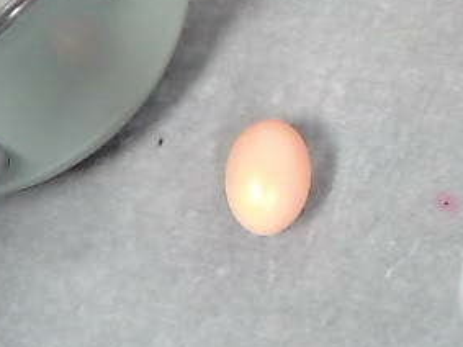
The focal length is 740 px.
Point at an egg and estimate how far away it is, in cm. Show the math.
Pixel: (267, 175)
Endpoints: (269, 120), (269, 234)
Span in the image = 234 - 120 = 114 px
Actual span ≈ 5.6 cm
Depth = focal length × actual span / span in the image = 740 × 5.6 / 114 = 36.4 cm
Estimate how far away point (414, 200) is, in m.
0.365
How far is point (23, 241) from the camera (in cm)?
41.5
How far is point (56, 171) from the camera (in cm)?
39.2
